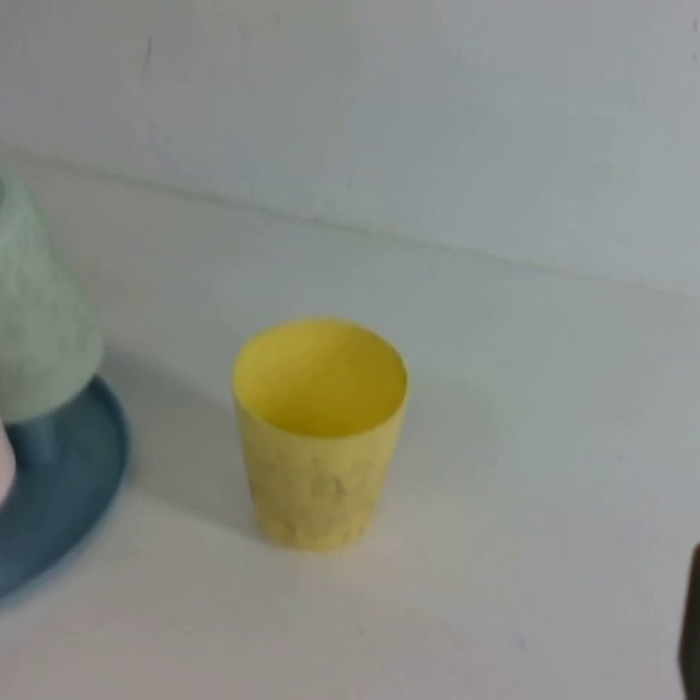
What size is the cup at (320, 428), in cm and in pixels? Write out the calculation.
Physical span ≈ 10.5 cm
Edge pixels: (320, 318), (320, 549)
Span in pixels = 549 - 318 = 231 px
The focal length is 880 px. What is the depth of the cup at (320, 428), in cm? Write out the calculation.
Depth = focal length × physical span / span in pixels = 880 × 10.5 / 231 = 40.0 cm
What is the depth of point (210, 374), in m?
0.49
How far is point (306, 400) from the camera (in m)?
0.42
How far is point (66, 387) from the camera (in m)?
0.38
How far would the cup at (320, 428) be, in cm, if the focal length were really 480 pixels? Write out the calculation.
Depth = focal length × physical span / span in pixels = 480 × 10.5 / 231 = 21.8 cm
